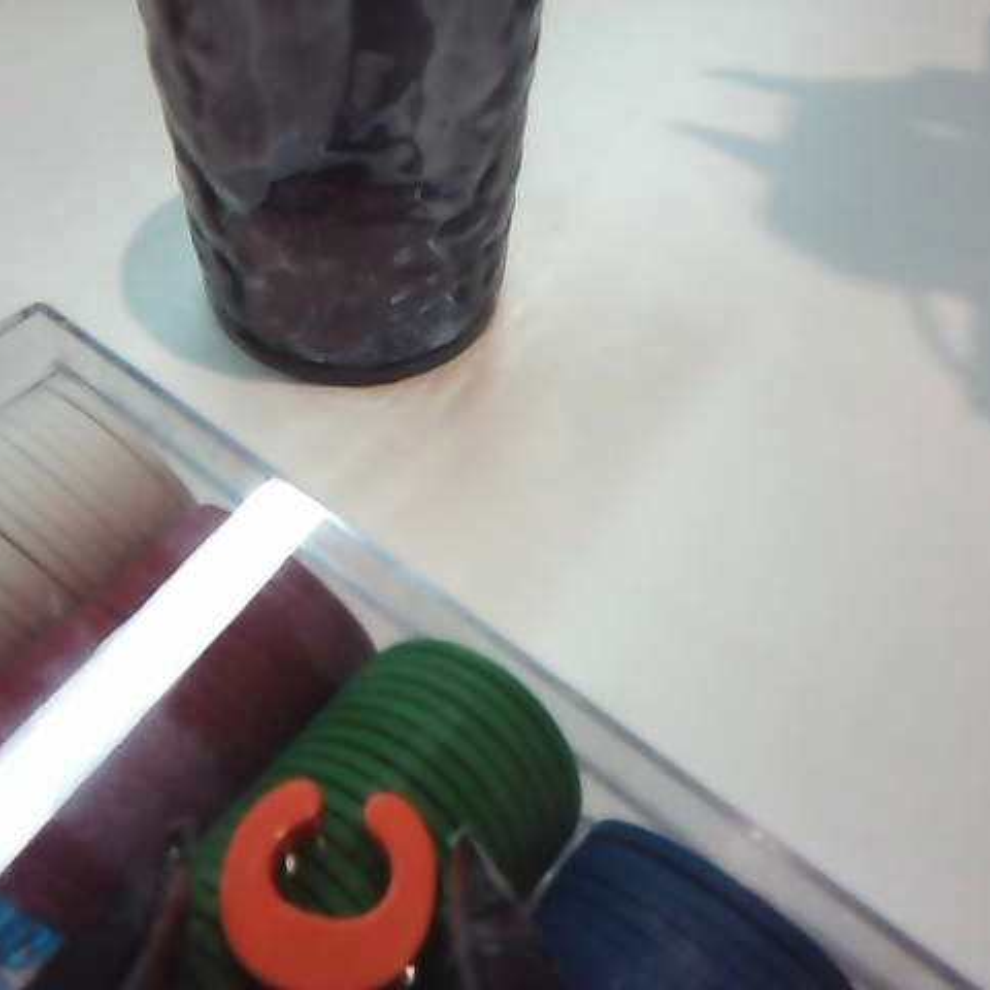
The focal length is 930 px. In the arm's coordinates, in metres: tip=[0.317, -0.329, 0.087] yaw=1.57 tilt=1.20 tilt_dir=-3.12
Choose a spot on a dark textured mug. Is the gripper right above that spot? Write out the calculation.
Dark textured mug: pixel (343, 174)
Spot straight below the gripper: (328, 895)
Offset right in the picture ≈ -0.004 m
Offset up in the picture ≈ 0.120 m
Picture right, in the arm's axes = (cos(yaw), sin(yaw)) = (cos(1.57), sin(1.57)) = (0.001, 1.000)
Picture up, in the arm's axes = (-sin(yaw), cos(yaw)) = (-1.000, 0.001)
Move = offset right * picture right + offset up * picture up = -0.004 * (0.001, 1.000) + 0.120 * (-1.000, 0.001) = (-0.120, -0.004) m
Target = tip + move = (0.317, -0.329) + (-0.120, -0.004) = (0.197, -0.333) m
Distance to move = sqrt((-0.120)^2 + (-0.004)^2) = 0.120 m
Lined up (within 0.02 m)? 0.120 >= 0.02, so no
